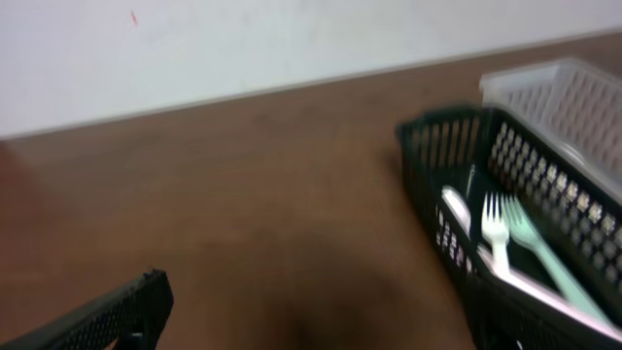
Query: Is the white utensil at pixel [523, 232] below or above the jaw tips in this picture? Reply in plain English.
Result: The white utensil at pixel [523, 232] appears above the jaw tips in the picture.
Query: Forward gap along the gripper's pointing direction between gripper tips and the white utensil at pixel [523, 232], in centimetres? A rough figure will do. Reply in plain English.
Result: Ignoring sideways offset, the white utensil at pixel [523, 232] is ahead of the fingertips along the gripper's pointing direction by 19 centimetres.
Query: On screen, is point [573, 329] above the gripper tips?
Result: No.
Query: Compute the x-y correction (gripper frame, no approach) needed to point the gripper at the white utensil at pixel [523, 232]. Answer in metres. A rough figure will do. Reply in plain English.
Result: In the gripper's frame, pointing the fingers straight at the white utensil at pixel [523, 232] calls for a shift of 0.21 metres right and 0.12 metres down.
